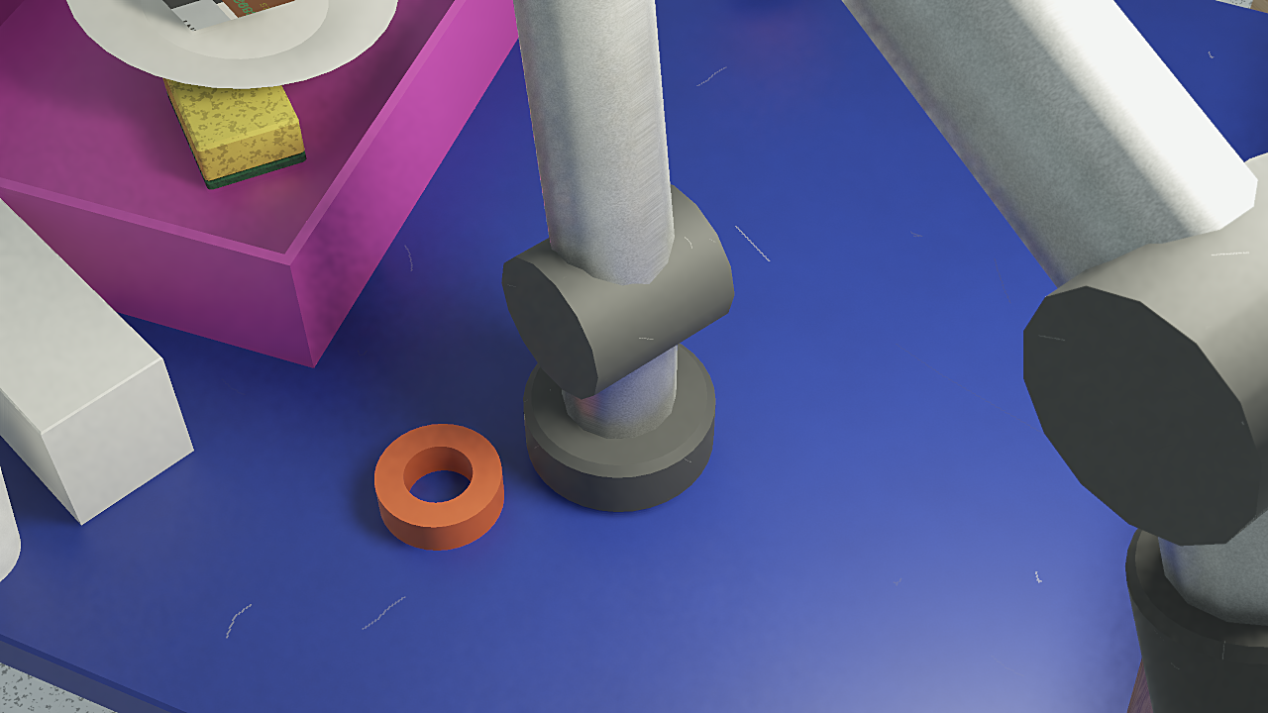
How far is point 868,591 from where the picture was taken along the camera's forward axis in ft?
2.49

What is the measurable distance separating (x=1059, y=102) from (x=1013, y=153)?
0.053ft

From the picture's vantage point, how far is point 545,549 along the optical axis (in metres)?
0.77

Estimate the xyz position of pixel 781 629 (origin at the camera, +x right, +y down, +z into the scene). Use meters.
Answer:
(0.065, 0.120, 0.746)

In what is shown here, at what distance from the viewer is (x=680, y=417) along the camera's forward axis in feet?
2.55

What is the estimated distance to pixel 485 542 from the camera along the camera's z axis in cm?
77.6

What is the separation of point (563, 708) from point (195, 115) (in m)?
0.40

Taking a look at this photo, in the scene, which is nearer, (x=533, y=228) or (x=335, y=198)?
(x=335, y=198)

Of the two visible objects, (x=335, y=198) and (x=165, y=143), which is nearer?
(x=335, y=198)

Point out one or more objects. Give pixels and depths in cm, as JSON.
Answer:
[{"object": "sponge", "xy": [237, 130], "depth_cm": 90.4}]

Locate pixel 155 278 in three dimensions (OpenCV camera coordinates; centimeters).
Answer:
(-23.6, -3.8, 83.2)

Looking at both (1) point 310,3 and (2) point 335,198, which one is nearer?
(2) point 335,198

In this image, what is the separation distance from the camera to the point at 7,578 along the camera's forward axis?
0.76 meters

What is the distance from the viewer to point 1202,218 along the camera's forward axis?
384 millimetres

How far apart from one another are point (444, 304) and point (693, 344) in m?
0.13

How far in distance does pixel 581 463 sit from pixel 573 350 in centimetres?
7.7

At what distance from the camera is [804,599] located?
75.6cm

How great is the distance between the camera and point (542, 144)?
658 millimetres
